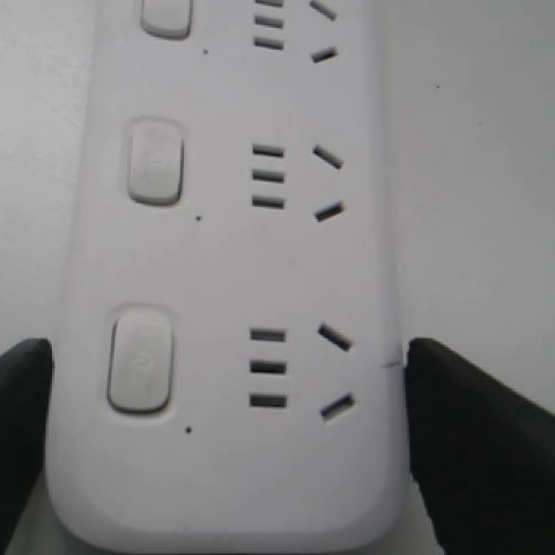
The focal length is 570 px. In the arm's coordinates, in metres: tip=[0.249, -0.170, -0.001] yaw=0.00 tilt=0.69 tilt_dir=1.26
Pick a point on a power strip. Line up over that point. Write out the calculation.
Power strip: pixel (228, 267)
Where the gripper would land: (233, 403)
Gap right in the picture ≈ -0.004 m
Gap up in the picture ≈ 0.026 m
Picture right, in the arm's axes = (cos(yaw), sin(yaw)) = (cos(0.00), sin(0.00)) = (1.000, 0.000)
Picture up, in the arm's axes = (-sin(yaw), cos(yaw)) = (0.000, 1.000)
Move = gap right × picture right + gap up × picture up = -0.004 × (1.000, 0.000) + 0.026 × (0.000, 1.000) = (-0.004, 0.026) m
Goal = tip + move = (0.249, -0.170) + (-0.004, 0.026) = (0.245, -0.144) m
Length of the move = √((-0.004)² + 0.026²) = 0.026 m
Lined up before moving (within 0.02 m)? 0.026 ≥ 0.02, so no
